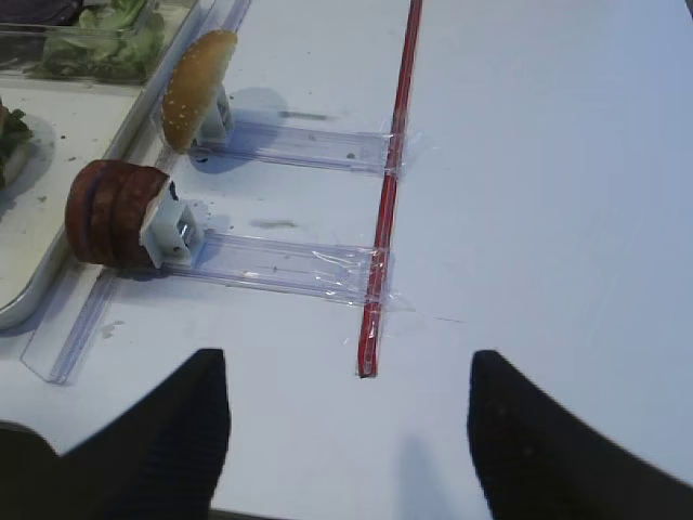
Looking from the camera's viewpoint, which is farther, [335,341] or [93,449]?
[335,341]

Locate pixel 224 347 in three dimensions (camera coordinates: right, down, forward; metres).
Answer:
(-0.073, 0.060, 0.308)

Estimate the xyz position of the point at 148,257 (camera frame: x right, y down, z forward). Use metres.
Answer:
(-0.118, 0.008, 0.313)

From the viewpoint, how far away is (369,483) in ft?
0.874

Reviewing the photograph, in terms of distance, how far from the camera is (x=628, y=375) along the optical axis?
0.989 ft

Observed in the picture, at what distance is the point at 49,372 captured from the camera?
0.979 feet

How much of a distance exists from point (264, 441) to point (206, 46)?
0.242 metres

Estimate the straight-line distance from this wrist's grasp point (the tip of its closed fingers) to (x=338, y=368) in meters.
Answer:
0.186

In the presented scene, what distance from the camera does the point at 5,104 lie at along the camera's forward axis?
0.424m

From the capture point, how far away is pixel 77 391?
29.2 centimetres

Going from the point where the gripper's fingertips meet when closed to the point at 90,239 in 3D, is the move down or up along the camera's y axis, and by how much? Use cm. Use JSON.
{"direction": "up", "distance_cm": 3.5}

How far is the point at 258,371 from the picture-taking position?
300mm

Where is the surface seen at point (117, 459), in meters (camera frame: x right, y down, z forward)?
(-0.032, 0.030, 0.074)

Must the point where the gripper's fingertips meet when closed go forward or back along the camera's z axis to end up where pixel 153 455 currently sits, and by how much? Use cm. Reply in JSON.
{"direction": "back", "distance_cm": 4.1}

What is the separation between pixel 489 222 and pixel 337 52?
0.221m

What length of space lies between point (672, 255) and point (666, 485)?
331 mm

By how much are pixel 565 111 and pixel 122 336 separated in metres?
0.370

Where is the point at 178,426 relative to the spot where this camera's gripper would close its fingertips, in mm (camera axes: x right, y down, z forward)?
(-28, -3, -31)

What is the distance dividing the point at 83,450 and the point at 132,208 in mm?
241

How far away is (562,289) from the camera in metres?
0.334

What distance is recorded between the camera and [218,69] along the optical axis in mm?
334

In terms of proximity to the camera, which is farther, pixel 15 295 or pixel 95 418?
pixel 15 295

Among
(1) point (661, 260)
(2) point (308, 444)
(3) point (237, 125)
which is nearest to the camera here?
(2) point (308, 444)

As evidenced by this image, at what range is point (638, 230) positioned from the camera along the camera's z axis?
363mm

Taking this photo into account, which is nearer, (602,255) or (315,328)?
(315,328)

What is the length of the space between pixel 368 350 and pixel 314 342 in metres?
0.032

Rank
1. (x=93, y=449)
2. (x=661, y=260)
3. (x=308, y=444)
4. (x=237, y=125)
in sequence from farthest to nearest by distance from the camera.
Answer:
(x=237, y=125) > (x=661, y=260) > (x=308, y=444) > (x=93, y=449)
